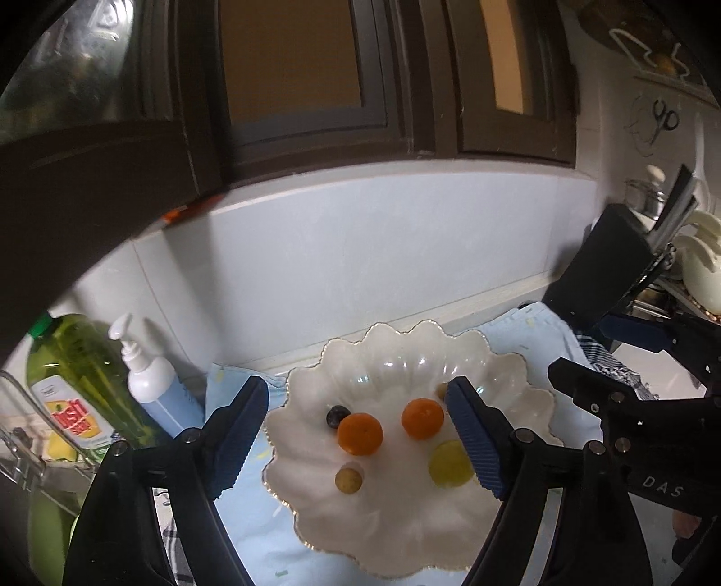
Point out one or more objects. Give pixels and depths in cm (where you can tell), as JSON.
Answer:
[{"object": "black block", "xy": [604, 270]}, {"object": "light blue cloth", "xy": [253, 518], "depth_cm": 20.9}, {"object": "green dish-soap bottle", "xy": [76, 387]}, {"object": "white pump bottle", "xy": [152, 387], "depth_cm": 21.8}, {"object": "white scalloped bowl", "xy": [504, 374], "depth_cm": 28.0}, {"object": "yellow-green fruit", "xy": [450, 463], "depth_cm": 21.1}]

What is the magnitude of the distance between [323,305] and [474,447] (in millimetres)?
257

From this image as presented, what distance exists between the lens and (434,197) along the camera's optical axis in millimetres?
292

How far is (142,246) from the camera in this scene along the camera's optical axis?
21.0cm

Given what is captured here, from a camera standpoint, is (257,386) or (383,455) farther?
(383,455)

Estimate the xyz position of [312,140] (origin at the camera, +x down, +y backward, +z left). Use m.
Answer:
(-0.240, -0.345, 0.065)

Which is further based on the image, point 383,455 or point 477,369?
point 477,369

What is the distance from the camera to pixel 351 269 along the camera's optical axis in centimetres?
30.8

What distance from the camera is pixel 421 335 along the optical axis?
1.124ft

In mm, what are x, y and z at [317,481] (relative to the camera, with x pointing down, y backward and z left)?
(172, -231, 39)

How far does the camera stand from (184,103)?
0.497 feet

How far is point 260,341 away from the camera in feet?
1.039

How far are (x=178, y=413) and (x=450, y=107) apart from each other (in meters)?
0.518

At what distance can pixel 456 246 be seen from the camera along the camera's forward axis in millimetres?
339

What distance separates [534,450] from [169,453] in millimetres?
110

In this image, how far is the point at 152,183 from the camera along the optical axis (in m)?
0.130

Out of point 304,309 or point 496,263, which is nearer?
point 304,309

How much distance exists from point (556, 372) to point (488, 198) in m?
0.275
